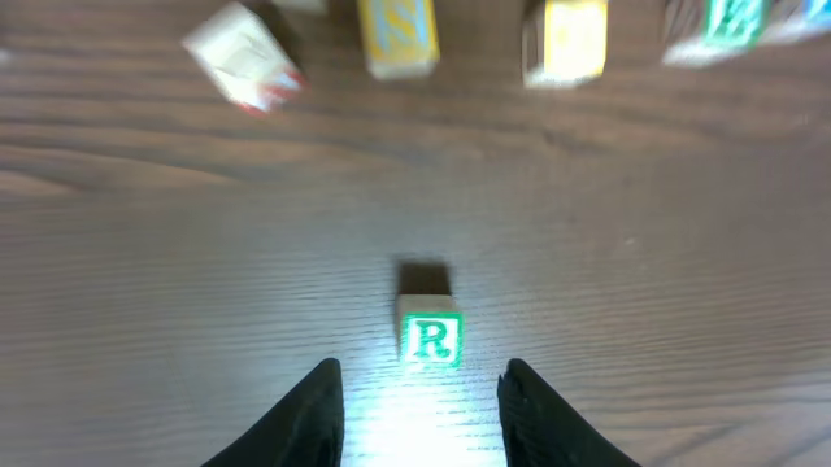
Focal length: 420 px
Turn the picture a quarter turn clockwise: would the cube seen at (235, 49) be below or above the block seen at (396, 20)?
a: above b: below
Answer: a: above
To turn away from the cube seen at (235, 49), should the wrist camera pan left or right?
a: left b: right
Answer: b: right
